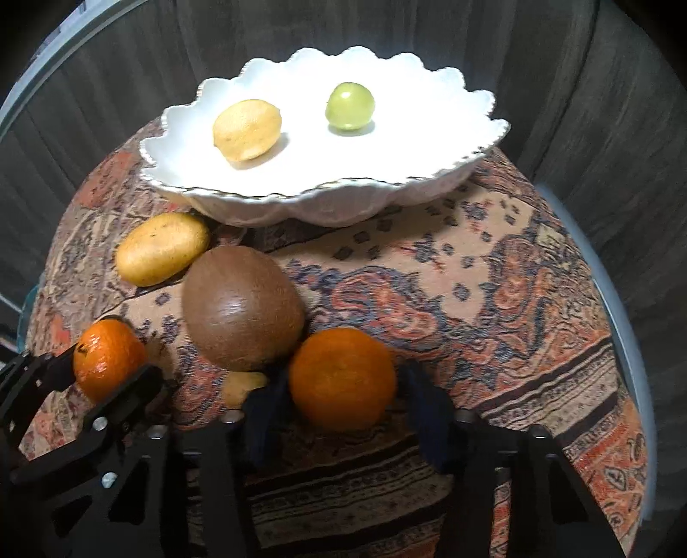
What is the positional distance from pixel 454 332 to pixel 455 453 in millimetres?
82

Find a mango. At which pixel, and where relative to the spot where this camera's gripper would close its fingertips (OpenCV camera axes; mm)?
[161, 249], offset (-119, -65, 8)

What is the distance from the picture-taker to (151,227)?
138 mm

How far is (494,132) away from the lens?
4.87 inches

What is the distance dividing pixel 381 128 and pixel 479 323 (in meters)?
0.195

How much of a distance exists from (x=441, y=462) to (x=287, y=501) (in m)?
0.086

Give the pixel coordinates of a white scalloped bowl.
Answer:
(326, 210)

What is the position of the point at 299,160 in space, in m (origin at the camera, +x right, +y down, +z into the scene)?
(-0.040, -0.110, 0.196)

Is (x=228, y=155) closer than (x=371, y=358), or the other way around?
(x=371, y=358)

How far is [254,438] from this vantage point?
70mm

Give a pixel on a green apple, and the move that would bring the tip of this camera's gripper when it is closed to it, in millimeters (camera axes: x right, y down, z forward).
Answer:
(349, 106), offset (0, -193, 51)

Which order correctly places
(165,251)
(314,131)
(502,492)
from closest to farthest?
1. (502,492)
2. (165,251)
3. (314,131)

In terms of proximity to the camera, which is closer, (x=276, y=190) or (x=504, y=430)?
(x=504, y=430)

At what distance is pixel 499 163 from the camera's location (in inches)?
8.08

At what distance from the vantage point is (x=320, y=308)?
14.5cm

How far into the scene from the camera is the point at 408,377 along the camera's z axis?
10.3cm

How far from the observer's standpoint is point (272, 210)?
0.370 feet

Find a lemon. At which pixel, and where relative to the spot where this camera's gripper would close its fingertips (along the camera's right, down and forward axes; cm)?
(247, 130), offset (-7.7, -16.1, 3.3)

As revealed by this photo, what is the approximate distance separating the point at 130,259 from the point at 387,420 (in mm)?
183

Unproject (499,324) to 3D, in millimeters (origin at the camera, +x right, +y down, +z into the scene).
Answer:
(88, 17, 135)

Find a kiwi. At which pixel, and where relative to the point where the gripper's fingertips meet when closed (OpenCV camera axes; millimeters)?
(243, 307), offset (-40, -32, -35)

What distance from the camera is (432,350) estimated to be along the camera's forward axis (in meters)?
0.132

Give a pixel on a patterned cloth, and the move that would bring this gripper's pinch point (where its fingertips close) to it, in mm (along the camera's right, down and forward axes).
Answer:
(494, 279), offset (91, -46, 18)
